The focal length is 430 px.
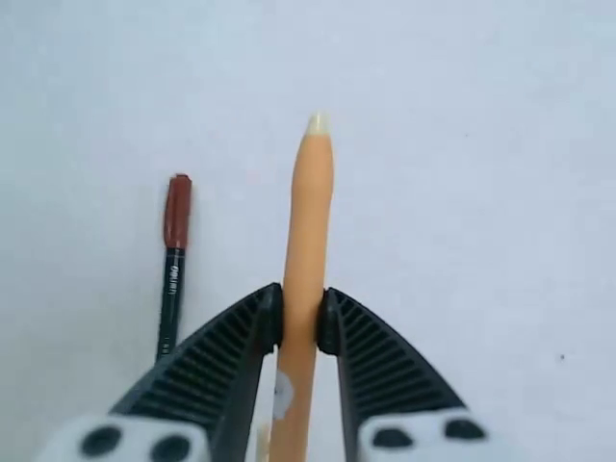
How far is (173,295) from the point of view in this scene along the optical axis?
0.24m

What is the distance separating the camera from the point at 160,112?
0.27 meters

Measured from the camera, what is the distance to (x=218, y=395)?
0.290 ft

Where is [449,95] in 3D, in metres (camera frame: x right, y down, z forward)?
(0.082, -0.085, 0.273)

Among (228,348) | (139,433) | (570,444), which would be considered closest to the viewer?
(139,433)

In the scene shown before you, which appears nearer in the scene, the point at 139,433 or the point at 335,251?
the point at 139,433

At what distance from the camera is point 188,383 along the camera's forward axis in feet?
0.30

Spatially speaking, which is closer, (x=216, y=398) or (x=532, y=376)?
(x=216, y=398)

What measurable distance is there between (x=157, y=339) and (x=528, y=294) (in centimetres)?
21.9

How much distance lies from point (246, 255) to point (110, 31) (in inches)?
6.59

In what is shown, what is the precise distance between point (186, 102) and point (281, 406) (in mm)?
205

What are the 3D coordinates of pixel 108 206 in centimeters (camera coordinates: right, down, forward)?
(-12.8, -1.5, 26.5)

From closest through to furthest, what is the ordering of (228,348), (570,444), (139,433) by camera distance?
(139,433) → (228,348) → (570,444)

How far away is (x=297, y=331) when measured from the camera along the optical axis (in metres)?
0.13

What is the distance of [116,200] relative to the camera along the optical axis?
0.27 metres

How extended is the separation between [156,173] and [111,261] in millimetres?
59

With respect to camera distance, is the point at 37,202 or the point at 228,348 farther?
the point at 37,202

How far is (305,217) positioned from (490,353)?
181 mm

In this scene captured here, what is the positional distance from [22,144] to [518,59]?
0.32m

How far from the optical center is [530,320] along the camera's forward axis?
258 millimetres

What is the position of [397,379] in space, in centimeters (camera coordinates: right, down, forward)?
(1.7, 3.2, 9.3)

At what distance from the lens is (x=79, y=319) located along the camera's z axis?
0.26m

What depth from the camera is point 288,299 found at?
13.0cm
